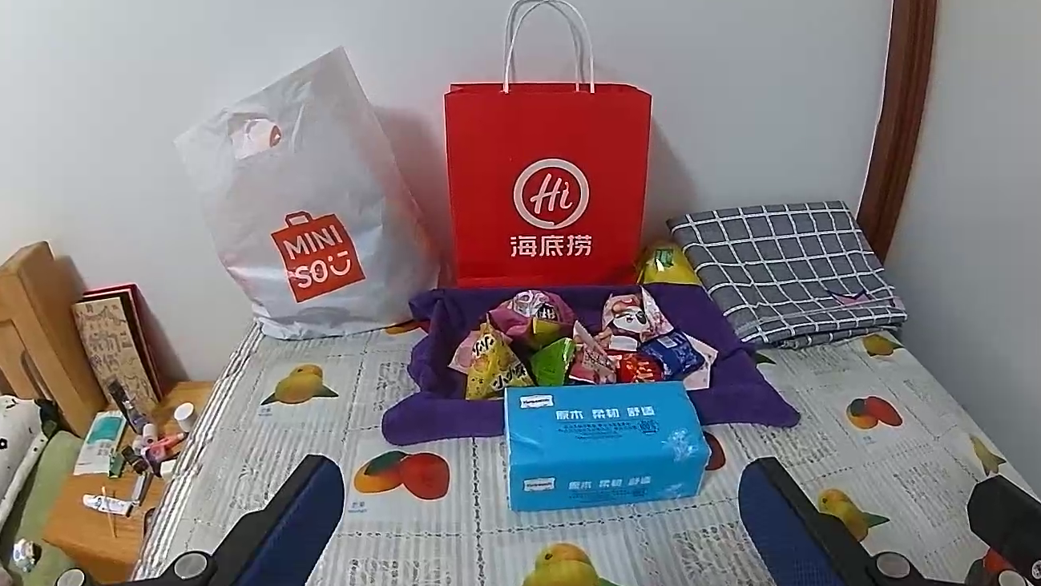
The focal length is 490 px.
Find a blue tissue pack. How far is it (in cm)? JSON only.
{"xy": [603, 447], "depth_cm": 35.2}
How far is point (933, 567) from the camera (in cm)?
28.1
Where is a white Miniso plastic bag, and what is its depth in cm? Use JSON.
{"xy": [310, 215], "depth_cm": 47.1}
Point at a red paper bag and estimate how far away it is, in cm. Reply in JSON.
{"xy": [548, 191], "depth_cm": 53.7}
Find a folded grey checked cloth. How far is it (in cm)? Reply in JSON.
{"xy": [787, 263], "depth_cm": 64.3}
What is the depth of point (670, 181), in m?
0.667
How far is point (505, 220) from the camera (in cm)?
55.3
